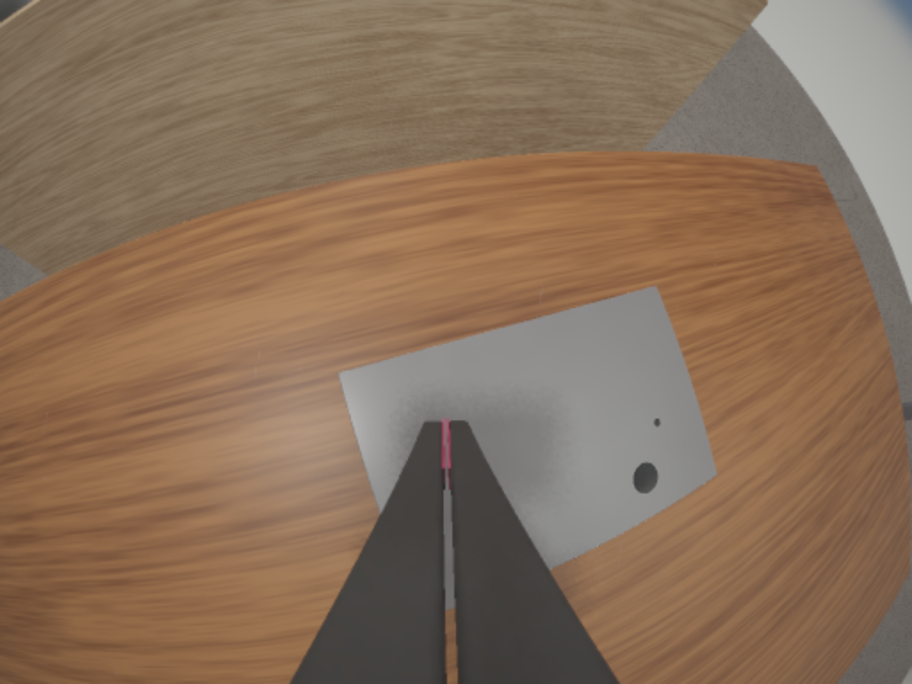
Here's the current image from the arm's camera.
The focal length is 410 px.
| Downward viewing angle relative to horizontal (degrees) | 73° |
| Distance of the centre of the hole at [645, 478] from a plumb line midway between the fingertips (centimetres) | 11 cm |
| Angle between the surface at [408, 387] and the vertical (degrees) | 90° |
